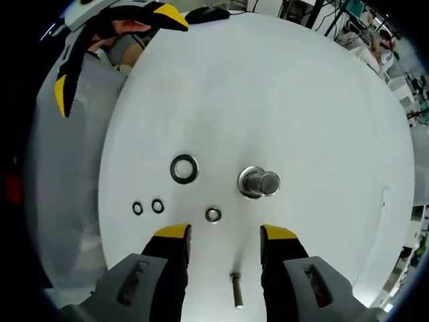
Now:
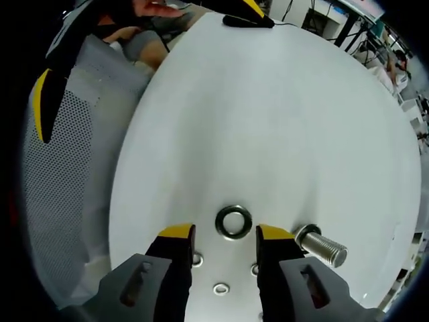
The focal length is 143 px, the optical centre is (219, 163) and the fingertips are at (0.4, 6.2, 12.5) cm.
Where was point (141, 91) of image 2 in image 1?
[121, 87]
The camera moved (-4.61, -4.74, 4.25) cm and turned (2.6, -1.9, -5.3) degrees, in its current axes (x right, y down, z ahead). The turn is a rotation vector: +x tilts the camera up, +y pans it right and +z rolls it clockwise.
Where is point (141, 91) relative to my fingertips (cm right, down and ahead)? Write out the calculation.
Match in image 1: (121, 87)
Lens distortion: too large to triangulate
Estimated depth ≈ 16.3 cm
Right of the camera ≈ -11.1 cm
Down from the camera ≈ -10.3 cm
Offset = (right, down, depth) - fingertips = (-11.1, -10.3, 16.3) - (0.4, 6.2, 12.5) = (-11.5, -16.5, 3.8) cm
Between the fingers? no
